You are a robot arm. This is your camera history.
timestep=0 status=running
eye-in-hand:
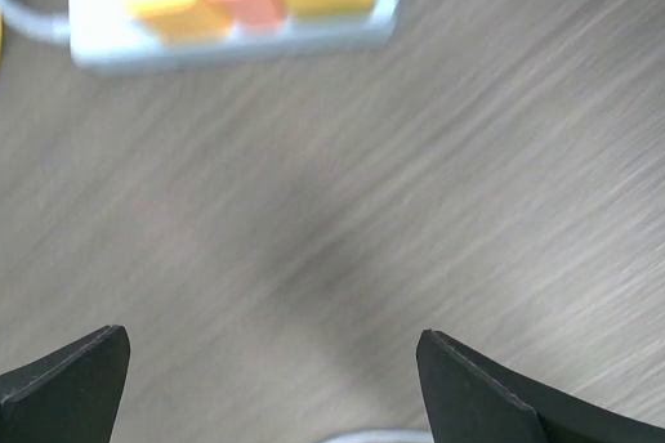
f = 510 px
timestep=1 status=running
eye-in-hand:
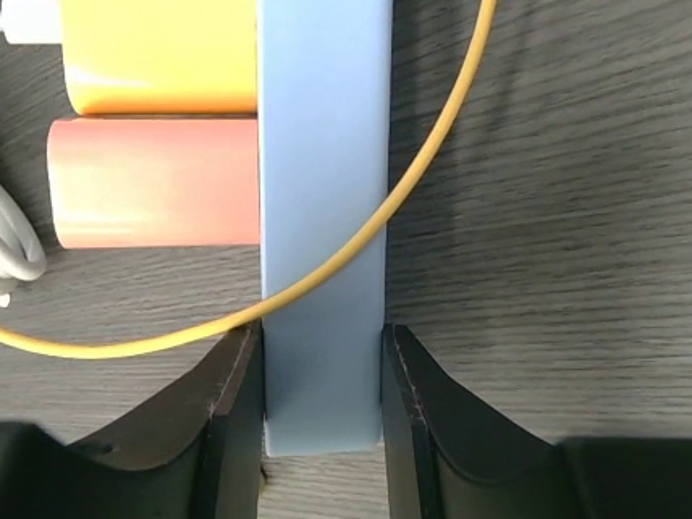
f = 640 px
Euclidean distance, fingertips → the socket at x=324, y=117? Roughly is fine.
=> Roughly 5 centimetres
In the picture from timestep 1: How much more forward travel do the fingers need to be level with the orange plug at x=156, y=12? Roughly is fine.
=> Roughly 4 centimetres
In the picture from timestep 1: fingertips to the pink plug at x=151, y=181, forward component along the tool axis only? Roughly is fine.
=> Roughly 2 centimetres
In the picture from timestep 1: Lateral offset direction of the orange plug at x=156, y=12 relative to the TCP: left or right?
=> Left
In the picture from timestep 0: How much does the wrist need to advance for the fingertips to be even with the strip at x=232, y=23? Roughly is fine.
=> Roughly 17 centimetres
